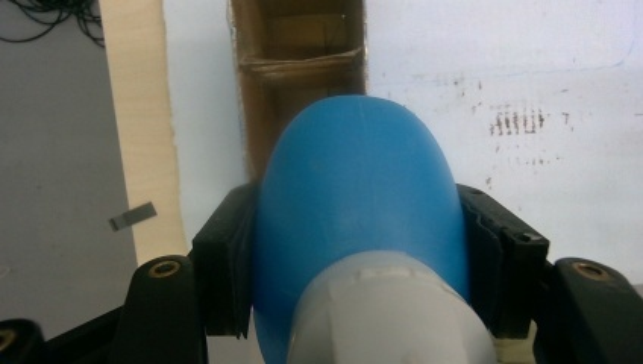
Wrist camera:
How far into the scene is point (140, 213), counting from the camera? No need to be exact. Spell it out.
eighteen inches

How far into the scene is point (622, 326), counting from the camera? No need to be exact. Spell it out.
two inches

How far into the scene is point (410, 187), counting from the camera? No need to be exact. Spell it out.
three inches

